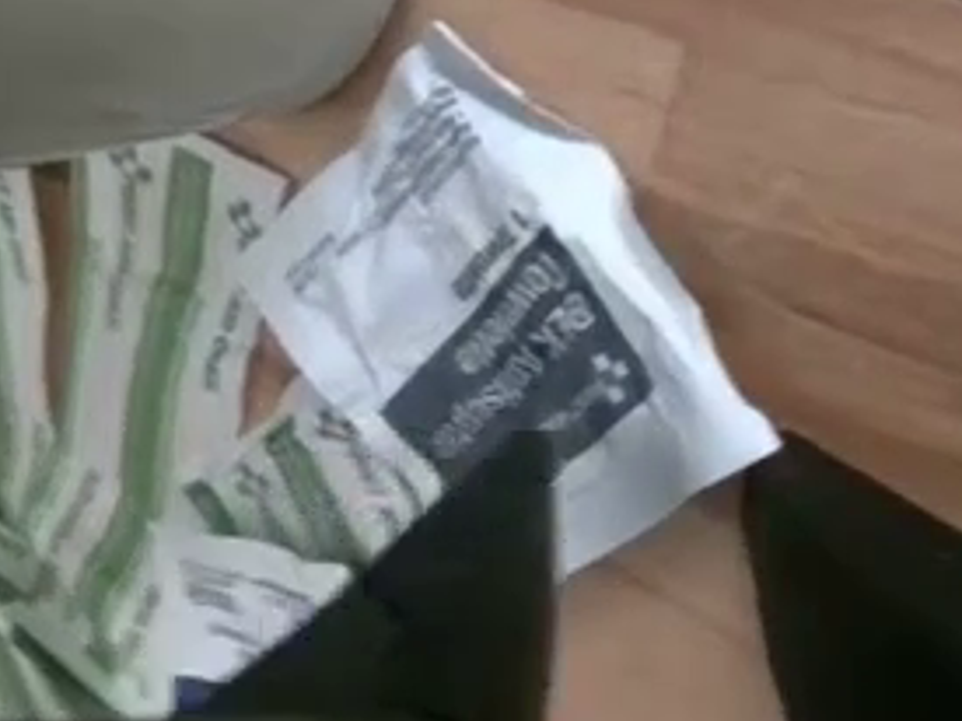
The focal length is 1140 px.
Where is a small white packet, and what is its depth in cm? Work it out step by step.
Position in the image: (481, 309)
Opposite edges: (345, 155), (687, 496)
Span in pixels = sqrt((687 - 345)^2 + (496 - 155)^2) = 483 px
Real span ≈ 5.4 cm
Depth = focal length * real span / span in pixels = 1140 * 5.4 / 483 = 12.7 cm
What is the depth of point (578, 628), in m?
0.124
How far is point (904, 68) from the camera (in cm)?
9.7
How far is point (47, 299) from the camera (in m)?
0.165
